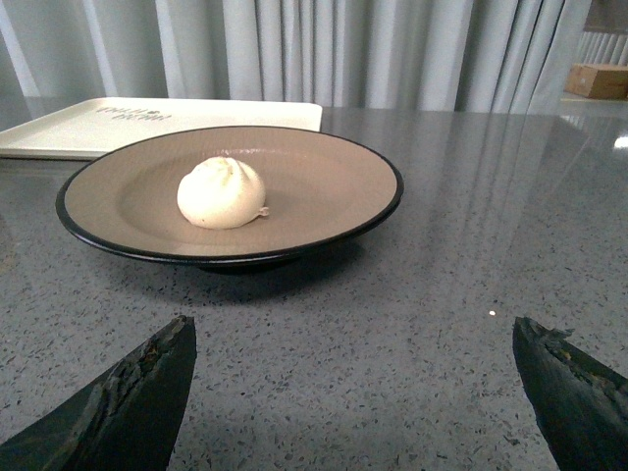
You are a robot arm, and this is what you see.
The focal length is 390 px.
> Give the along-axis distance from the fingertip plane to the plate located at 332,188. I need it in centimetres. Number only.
20.2
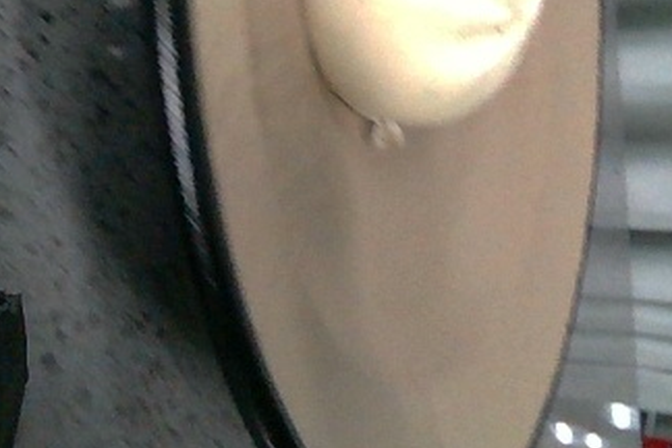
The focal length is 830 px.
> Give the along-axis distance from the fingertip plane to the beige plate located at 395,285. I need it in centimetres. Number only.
6.8
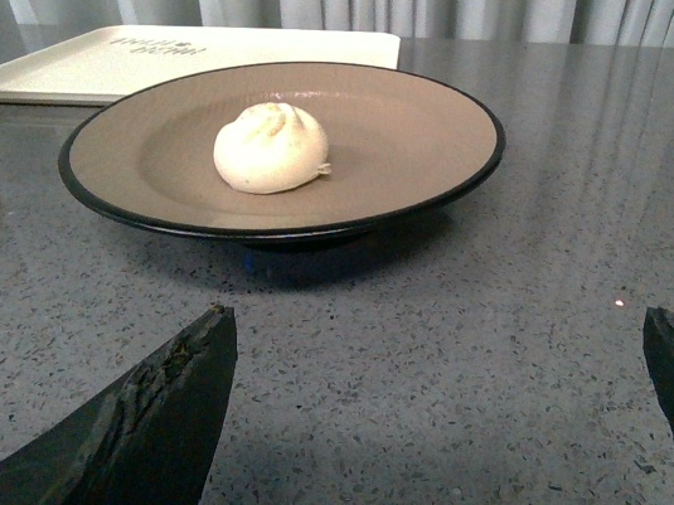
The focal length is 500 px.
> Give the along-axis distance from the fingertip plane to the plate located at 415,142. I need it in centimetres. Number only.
20.0
